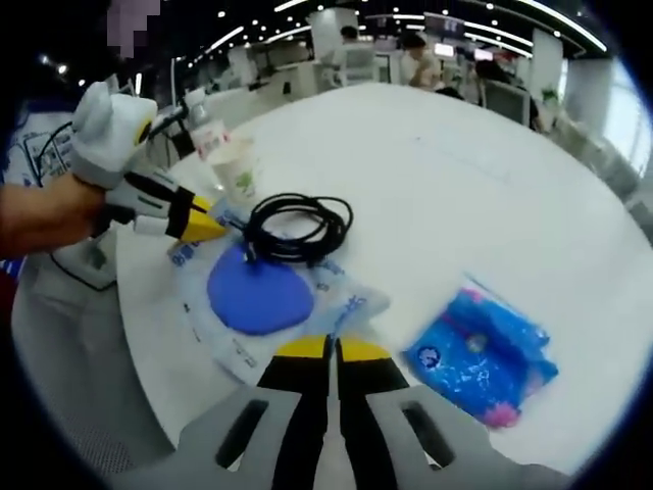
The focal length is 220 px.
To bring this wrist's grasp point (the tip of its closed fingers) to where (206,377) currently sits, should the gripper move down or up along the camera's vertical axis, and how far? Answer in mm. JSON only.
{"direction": "down", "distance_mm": 69}

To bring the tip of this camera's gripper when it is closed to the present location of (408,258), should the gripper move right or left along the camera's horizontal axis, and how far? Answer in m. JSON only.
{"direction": "right", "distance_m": 0.067}

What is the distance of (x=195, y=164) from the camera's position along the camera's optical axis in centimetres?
44.3

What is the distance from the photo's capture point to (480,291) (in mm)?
172

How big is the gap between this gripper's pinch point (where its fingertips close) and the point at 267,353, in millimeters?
66

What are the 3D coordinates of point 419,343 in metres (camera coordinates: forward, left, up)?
(0.145, -0.069, -0.080)

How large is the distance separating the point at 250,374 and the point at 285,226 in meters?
0.17

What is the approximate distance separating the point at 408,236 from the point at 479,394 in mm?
176

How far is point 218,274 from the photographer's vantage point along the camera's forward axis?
7.24 inches

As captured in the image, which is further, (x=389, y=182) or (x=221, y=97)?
(x=221, y=97)

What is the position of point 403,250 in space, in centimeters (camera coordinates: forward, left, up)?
(21.5, -7.5, -1.0)

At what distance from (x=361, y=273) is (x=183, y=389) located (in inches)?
8.47

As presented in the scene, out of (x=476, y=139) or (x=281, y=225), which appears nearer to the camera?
(x=281, y=225)

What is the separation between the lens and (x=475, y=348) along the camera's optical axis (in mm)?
128

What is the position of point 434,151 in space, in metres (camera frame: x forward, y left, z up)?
(0.346, -0.191, 0.166)

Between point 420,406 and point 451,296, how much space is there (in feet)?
0.50

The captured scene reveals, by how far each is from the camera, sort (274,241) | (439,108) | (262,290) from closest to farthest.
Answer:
1. (262,290)
2. (274,241)
3. (439,108)

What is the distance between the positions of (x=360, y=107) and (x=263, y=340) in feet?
2.09

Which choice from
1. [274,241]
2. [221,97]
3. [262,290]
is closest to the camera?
[262,290]

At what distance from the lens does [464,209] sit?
9.59 inches

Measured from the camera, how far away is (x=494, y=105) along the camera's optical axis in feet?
3.63

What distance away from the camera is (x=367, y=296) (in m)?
0.14

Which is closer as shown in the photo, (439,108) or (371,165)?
(371,165)

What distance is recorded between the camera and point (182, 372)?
5.73 inches

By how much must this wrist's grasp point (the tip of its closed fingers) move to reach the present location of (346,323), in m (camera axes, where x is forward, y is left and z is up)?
(0.002, 0.002, 0.004)

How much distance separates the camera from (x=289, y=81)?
12.030 feet

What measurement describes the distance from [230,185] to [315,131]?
0.27 meters
